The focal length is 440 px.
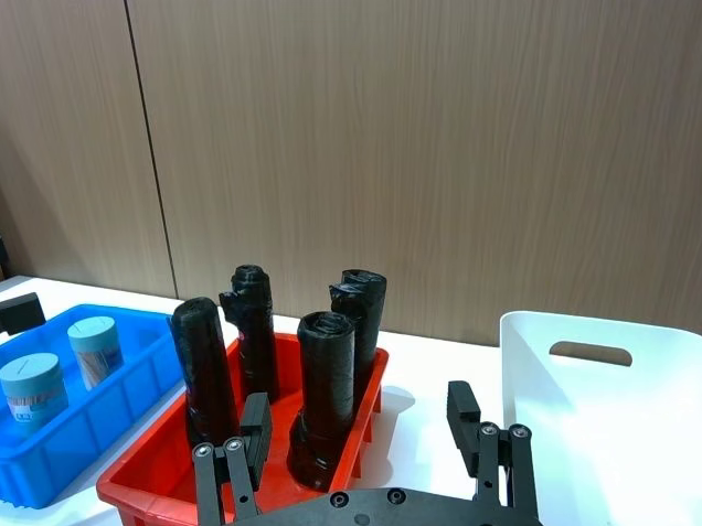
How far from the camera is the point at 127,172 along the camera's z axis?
70.0 cm

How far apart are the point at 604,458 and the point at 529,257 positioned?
0.241 m

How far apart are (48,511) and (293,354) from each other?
0.261 metres

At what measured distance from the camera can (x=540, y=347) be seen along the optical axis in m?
0.466

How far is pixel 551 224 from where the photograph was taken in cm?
53.6

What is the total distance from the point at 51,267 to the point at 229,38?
57.9 cm

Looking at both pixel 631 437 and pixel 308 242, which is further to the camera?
pixel 308 242

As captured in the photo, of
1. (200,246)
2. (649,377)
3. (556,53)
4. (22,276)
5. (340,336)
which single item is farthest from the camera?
(22,276)

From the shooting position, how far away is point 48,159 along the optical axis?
740 mm

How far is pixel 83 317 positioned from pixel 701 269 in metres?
0.772

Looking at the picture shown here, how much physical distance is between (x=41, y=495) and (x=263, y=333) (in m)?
0.234

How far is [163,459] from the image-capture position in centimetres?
37.5

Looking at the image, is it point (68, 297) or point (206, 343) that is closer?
point (206, 343)

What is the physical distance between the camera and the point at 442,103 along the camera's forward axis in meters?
0.525

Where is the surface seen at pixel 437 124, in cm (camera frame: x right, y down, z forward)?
(10.6, -17.1, 53.5)

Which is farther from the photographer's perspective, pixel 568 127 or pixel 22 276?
pixel 22 276

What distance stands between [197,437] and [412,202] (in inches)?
14.79

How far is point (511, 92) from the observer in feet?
1.633

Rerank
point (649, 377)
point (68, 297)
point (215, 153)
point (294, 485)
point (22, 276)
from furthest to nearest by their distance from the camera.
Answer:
point (22, 276), point (68, 297), point (215, 153), point (649, 377), point (294, 485)

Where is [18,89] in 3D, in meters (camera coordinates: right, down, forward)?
(-0.547, -0.285, 0.705)

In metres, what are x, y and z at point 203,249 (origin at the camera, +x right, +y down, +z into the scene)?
(-0.241, -0.022, 0.710)

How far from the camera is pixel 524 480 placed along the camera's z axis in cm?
12.6

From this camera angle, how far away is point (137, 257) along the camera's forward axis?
0.757 meters
